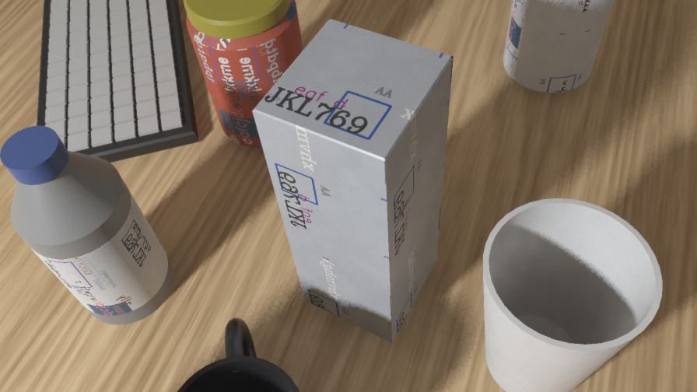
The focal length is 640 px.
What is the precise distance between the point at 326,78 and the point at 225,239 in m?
0.213

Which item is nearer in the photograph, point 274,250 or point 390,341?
point 390,341

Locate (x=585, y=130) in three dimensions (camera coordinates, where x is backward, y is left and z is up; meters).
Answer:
(-0.506, -0.188, 0.052)

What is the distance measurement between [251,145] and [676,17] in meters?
0.398

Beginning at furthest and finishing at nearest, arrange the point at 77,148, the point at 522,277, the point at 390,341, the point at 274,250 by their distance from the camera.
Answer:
the point at 77,148
the point at 274,250
the point at 390,341
the point at 522,277

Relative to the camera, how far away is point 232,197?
49.1 cm

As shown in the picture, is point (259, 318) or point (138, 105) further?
point (138, 105)

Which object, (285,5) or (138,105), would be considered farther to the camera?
(138,105)

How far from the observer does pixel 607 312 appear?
0.355m

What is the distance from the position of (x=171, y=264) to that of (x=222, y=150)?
4.32 inches

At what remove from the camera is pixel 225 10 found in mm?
422

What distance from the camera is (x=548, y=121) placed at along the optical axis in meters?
0.513

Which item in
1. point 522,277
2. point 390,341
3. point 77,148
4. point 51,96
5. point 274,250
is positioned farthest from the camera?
point 51,96

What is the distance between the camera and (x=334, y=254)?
35.4 cm

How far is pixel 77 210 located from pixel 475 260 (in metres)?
0.258

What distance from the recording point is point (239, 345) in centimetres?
34.1

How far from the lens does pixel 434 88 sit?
0.938 ft

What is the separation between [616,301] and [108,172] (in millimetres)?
294

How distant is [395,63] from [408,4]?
0.344m

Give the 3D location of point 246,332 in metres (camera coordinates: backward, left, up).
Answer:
(-0.372, 0.059, -0.080)

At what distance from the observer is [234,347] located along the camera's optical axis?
0.339 metres

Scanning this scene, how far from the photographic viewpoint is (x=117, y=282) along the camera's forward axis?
395mm

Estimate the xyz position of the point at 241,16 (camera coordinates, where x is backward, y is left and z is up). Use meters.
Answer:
(-0.417, 0.070, 0.117)
